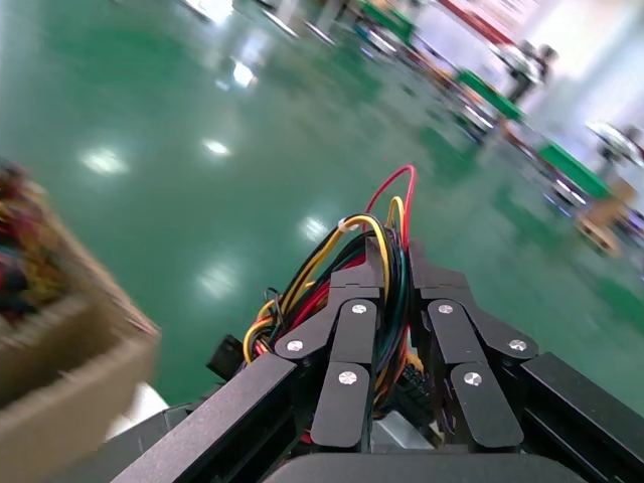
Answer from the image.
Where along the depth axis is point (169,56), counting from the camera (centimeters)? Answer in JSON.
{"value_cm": 271.0}
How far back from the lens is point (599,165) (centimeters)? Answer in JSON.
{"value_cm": 508.2}
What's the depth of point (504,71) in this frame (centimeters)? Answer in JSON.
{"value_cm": 521.3}
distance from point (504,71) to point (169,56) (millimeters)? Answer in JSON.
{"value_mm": 4145}
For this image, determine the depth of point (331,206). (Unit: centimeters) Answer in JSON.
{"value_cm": 238.4}
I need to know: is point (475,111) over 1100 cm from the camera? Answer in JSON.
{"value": false}
